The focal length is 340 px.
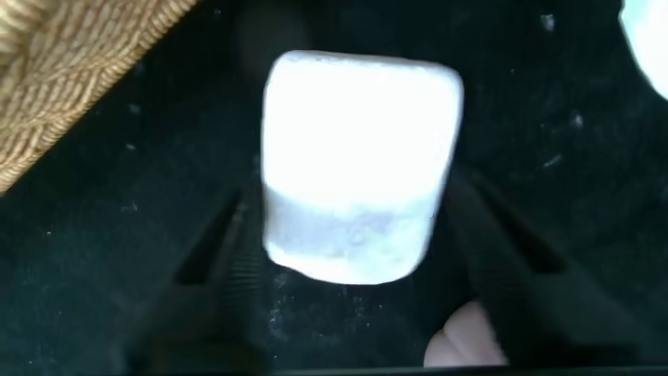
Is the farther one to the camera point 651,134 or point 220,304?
point 651,134

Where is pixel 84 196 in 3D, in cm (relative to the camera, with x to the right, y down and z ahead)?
(-10.9, 0.4, 15.0)

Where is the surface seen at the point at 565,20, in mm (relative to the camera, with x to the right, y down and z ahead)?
(74, -52, 104)

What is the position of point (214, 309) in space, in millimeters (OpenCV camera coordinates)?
(-24, 26, 73)

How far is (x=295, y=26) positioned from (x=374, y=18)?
0.026 m

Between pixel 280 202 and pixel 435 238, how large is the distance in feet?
0.240

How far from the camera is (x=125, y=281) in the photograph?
17.4 cm

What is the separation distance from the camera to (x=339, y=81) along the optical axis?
0.097 metres

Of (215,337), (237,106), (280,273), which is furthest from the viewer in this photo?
(280,273)

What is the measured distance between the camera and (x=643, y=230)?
13.8 centimetres

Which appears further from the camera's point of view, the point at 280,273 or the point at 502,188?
the point at 280,273

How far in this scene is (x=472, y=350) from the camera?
0.137 metres

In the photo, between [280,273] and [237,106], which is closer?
[237,106]

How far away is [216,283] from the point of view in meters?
0.078

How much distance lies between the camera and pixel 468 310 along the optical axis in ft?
0.497

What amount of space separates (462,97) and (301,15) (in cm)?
6.2

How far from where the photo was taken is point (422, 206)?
11.0cm

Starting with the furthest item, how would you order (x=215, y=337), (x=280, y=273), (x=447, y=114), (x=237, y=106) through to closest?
1. (x=280, y=273)
2. (x=237, y=106)
3. (x=447, y=114)
4. (x=215, y=337)

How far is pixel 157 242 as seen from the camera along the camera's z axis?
16.0cm

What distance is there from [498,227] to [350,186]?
0.044 metres

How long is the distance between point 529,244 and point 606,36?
7.6 centimetres

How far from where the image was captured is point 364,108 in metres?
0.099

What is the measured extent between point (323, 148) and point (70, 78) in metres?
0.074
